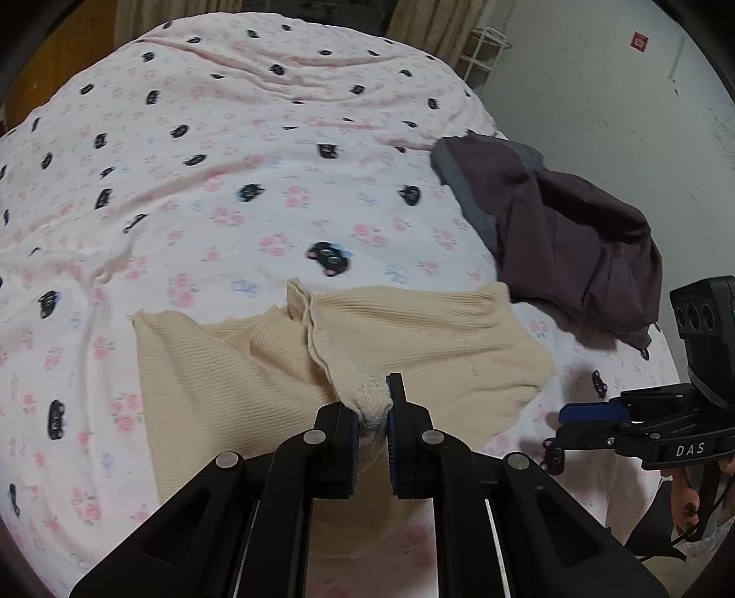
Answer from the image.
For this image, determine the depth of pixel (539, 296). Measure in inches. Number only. 9.2
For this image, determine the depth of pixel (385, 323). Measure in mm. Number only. 192
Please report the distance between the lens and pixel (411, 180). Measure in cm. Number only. 33.0
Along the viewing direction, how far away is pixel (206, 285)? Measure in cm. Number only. 18.8
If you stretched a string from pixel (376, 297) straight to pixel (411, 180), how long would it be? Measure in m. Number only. 0.212
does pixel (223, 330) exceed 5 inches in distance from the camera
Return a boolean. true
